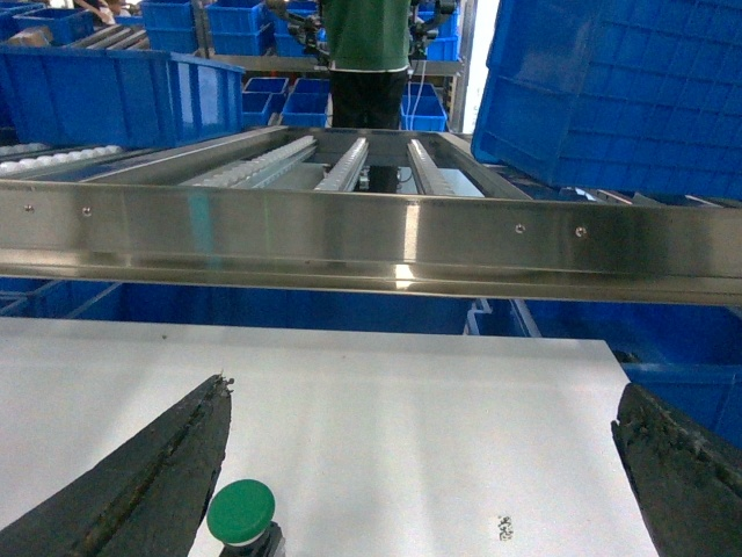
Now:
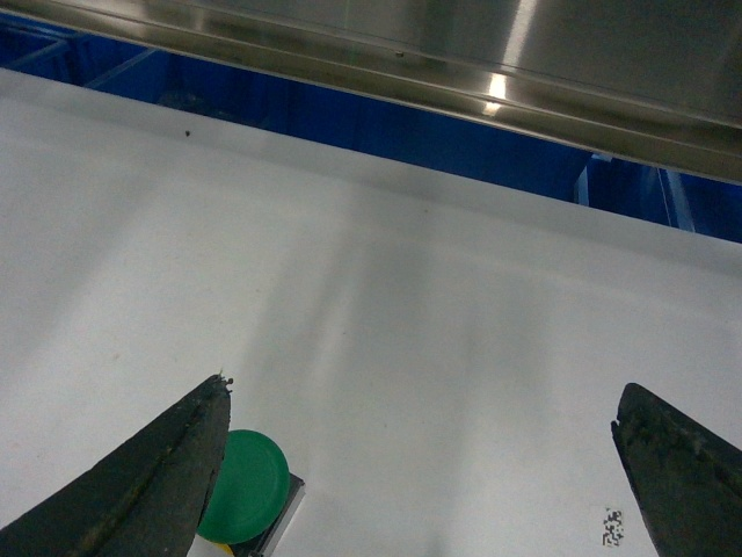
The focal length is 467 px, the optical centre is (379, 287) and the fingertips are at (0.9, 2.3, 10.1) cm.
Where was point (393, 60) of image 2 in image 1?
[304, 266]
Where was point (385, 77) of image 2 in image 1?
[302, 276]
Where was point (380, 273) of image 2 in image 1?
[317, 401]
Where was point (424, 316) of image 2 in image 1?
[352, 421]
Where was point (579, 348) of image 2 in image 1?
[463, 421]
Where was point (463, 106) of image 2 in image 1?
[365, 285]
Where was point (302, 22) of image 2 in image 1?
[233, 253]
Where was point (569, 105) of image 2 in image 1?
[447, 274]
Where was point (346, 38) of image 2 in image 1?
[267, 258]
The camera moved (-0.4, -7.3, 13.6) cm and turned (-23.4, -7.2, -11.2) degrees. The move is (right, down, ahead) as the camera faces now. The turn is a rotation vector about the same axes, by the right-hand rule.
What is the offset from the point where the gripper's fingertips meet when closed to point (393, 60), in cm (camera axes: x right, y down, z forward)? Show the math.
In image 1: (304, 266)
Lens distortion: small
Corrected for the turn = (304, 266) rotated by (23.4, 7.2, 11.2) degrees = (385, 52)
Parallax in x = 385 - 393 = -8 px, too small to triangulate
Depth ≈ 27.9 cm
Right of the camera = (x - centre x) · depth / focal length = (393 - 379) · 27.9 / 467 = 0.8 cm
Down from the camera = (y - centre y) · depth / focal length = (60 - 287) · 27.9 / 467 = -13.6 cm
Offset = (right, down, depth) - fingertips = (0.8, -13.6, 27.9) - (0.9, 2.3, 10.1) = (-0.1, -15.9, 17.8) cm
Is that point where the fingertips would close? no
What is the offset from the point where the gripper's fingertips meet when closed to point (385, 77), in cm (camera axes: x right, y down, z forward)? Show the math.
In image 1: (302, 276)
Lens distortion: small, but the shift is too small to rely on once the turn is undone
Depth ≈ 28.6 cm
Right of the camera = (x - centre x) · depth / focal length = (385 - 379) · 28.6 / 467 = 0.4 cm
Down from the camera = (y - centre y) · depth / focal length = (77 - 287) · 28.6 / 467 = -12.9 cm
Offset = (right, down, depth) - fingertips = (0.4, -12.9, 28.6) - (0.9, 2.3, 10.1) = (-0.5, -15.2, 18.5) cm
Is that point where the fingertips would close? no
